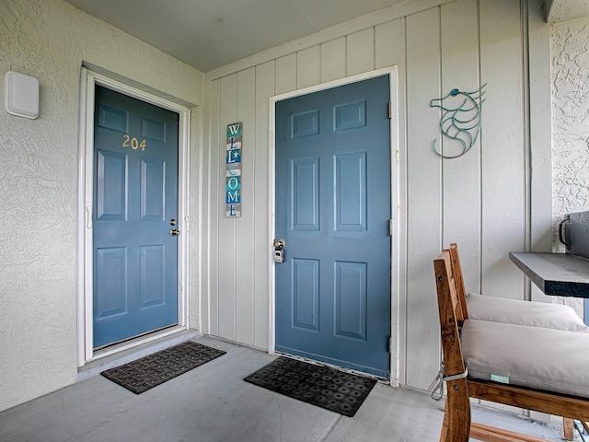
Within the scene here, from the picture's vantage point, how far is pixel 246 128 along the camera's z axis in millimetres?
2678

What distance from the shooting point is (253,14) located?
2.12 m

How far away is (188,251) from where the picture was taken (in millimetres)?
2951

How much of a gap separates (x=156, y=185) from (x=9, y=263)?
118 cm

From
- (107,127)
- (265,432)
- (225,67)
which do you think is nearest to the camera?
(265,432)

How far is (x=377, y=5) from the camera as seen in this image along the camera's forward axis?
2.03 meters

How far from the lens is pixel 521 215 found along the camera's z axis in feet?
5.63

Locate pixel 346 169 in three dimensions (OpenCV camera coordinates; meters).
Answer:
(0.37, -0.36, 2.19)

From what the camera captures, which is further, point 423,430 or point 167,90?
point 167,90

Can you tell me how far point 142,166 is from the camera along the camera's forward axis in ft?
8.55

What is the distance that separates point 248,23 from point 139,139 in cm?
128

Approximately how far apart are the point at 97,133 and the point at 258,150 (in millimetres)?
1214

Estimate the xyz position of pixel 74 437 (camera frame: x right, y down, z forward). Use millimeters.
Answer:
(-1082, 1064, 1511)

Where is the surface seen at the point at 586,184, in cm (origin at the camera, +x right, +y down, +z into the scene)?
(151, -19, 159)

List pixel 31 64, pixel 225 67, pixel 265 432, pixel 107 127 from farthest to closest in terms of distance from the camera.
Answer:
pixel 225 67 → pixel 107 127 → pixel 31 64 → pixel 265 432

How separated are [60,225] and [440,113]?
2.52 metres

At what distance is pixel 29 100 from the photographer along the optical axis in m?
1.82

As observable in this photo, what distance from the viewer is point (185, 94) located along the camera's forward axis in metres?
2.81

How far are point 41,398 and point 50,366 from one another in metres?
0.18

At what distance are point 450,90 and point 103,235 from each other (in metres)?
2.63

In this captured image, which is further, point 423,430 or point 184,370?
point 184,370

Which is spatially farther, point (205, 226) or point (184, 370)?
point (205, 226)

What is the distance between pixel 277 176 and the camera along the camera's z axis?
250 cm
